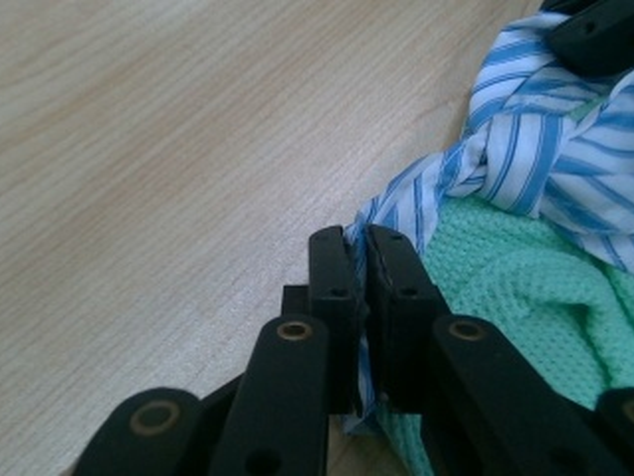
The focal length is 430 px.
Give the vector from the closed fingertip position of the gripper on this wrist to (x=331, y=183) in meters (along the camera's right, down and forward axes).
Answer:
(-0.004, -0.023, 0.010)

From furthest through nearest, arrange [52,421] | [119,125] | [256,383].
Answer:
[119,125] → [52,421] → [256,383]

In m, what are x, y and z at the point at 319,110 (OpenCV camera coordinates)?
(0.001, -0.039, 0.130)

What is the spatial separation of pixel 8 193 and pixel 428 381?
0.391ft

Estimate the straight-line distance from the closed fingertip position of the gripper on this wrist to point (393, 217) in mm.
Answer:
23

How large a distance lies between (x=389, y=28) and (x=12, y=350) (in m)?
0.143

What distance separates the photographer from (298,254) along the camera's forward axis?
11.8 centimetres

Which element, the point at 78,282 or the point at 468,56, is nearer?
the point at 78,282

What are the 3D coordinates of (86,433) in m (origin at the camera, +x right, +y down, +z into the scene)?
(-0.056, 0.047, 0.102)

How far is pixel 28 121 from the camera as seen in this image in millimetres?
123

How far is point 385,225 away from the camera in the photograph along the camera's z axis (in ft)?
0.316

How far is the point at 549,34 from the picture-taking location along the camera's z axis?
0.394 ft

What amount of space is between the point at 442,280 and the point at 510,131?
4.2 centimetres

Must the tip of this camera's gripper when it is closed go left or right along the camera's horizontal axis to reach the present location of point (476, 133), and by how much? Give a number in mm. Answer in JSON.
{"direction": "right", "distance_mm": 32}

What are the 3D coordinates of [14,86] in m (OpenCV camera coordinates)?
(-0.090, -0.045, 0.126)

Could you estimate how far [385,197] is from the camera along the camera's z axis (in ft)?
0.328

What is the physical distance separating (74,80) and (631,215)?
0.511 feet

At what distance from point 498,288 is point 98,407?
0.098 metres

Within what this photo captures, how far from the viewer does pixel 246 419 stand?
5.3 cm

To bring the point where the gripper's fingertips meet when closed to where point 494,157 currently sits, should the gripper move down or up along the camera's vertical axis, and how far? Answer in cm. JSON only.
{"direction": "up", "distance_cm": 2.7}

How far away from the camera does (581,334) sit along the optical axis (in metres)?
0.097

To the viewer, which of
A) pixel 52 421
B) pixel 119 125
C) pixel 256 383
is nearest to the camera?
pixel 256 383

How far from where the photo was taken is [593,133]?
0.104 m

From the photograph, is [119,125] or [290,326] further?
[119,125]

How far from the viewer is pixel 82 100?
12.6cm

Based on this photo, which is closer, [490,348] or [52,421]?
[490,348]
